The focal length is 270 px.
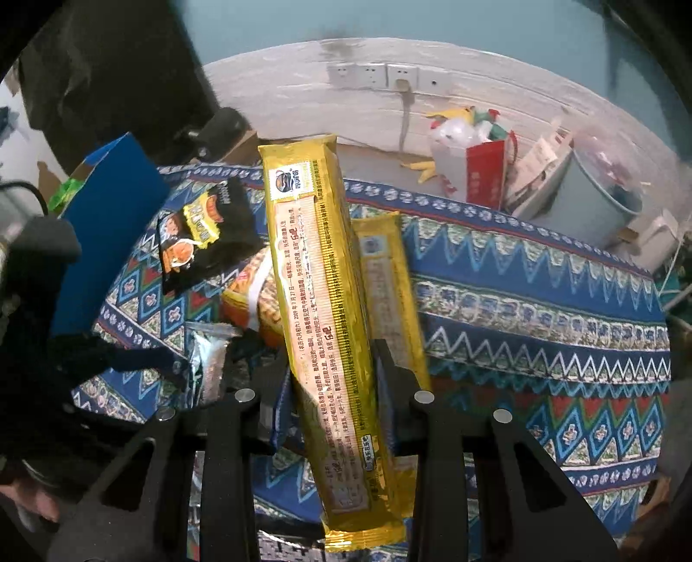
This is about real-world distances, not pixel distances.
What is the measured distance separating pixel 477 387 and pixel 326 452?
0.127m

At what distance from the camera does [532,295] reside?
6.56 inches

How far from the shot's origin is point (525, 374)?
15.1 centimetres

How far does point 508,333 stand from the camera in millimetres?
166

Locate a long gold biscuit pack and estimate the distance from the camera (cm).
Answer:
(320, 311), 9.4 cm

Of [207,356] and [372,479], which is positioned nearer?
[372,479]

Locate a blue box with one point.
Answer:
[107, 224]

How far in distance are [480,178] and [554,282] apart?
423mm

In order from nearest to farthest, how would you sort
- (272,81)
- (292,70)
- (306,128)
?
(292,70) < (272,81) < (306,128)

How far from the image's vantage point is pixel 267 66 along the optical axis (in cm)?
62.2

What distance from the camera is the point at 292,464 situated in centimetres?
15.3

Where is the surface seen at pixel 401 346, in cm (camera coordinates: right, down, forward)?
(3.9, 3.9, 15.0)

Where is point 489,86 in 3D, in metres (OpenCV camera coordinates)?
(0.382, -0.477, 0.445)

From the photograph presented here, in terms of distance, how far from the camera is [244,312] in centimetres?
17.8

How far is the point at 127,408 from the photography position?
17.3cm

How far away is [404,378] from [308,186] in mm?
81

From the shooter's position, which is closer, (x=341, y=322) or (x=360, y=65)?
(x=341, y=322)

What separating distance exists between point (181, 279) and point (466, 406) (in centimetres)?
25.6

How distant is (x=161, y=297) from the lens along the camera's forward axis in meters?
0.223
